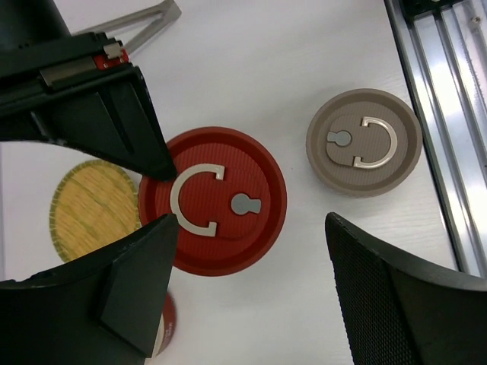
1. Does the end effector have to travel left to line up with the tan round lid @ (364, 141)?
No
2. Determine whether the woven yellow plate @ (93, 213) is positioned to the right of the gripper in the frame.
No
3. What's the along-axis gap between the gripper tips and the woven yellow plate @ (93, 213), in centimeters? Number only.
18.4
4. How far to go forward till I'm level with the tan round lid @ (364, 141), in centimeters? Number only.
15.4
